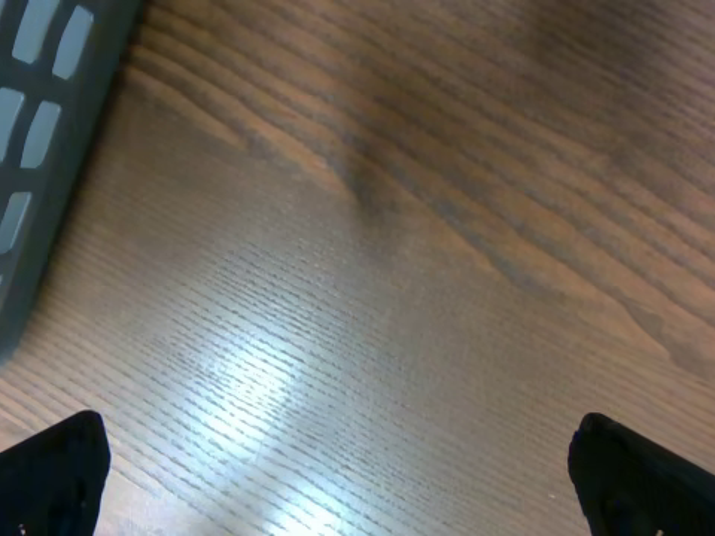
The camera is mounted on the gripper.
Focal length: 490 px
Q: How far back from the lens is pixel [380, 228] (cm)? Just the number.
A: 22.8
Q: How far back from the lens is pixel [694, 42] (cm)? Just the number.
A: 21.4
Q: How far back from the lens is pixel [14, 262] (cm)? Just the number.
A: 19.6
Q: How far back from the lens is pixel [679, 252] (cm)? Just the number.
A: 22.4
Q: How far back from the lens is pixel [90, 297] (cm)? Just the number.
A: 23.9
